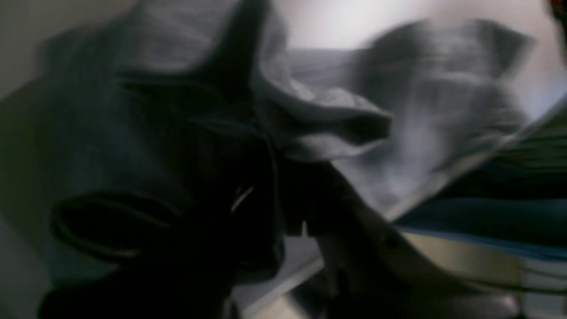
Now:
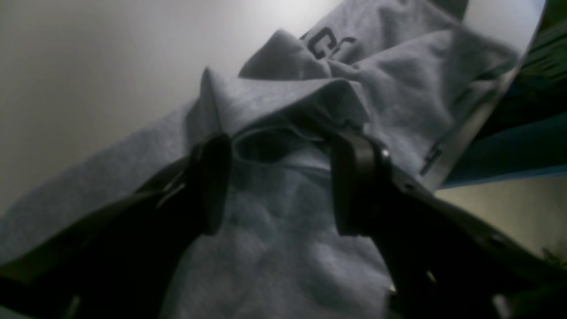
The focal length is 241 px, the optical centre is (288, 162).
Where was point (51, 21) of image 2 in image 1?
out of view
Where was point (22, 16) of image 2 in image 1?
out of view
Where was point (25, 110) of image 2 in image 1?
out of view
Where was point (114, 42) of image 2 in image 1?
out of view
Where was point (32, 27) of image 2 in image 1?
out of view
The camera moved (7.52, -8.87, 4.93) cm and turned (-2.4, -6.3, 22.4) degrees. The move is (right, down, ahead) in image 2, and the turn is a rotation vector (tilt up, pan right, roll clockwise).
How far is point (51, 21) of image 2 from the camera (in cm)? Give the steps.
Match in image 1: out of view, so can't triangulate
Estimated depth: about 15.0 cm
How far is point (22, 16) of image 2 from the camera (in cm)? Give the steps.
Match in image 1: out of view, so can't triangulate
Estimated depth: about 14.5 cm
